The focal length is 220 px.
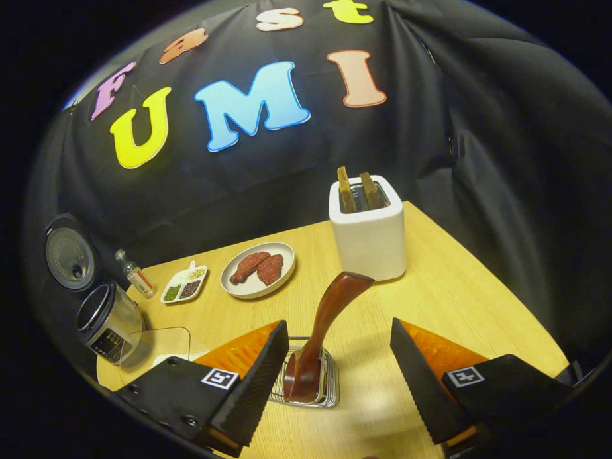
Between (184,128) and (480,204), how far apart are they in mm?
1153

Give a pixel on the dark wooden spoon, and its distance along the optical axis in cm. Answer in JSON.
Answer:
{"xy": [329, 318], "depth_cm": 16.8}

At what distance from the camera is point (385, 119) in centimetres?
71.0

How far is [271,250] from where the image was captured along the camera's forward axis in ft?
1.996

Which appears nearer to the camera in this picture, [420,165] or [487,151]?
[487,151]

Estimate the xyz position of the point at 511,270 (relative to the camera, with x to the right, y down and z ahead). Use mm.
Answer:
(730, 163, 481)

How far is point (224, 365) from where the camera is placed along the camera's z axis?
0.079 meters

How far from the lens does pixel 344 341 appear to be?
287 mm

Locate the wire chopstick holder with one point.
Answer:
(330, 393)

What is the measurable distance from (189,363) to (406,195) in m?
0.955

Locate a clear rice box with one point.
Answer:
(155,344)

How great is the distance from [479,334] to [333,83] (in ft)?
3.063

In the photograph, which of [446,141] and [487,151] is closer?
[487,151]

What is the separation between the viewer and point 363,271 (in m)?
0.369

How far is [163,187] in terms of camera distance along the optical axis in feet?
2.304

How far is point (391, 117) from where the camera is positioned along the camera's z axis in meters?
0.705

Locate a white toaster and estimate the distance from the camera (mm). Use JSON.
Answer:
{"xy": [369, 232], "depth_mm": 324}

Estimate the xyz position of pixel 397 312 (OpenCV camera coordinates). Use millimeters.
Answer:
(146, 157, 303)

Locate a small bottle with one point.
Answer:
[135,275]

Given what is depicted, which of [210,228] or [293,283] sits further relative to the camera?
[210,228]

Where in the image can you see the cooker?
[108, 318]

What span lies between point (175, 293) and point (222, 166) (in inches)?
20.27

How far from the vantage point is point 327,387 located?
0.168 m
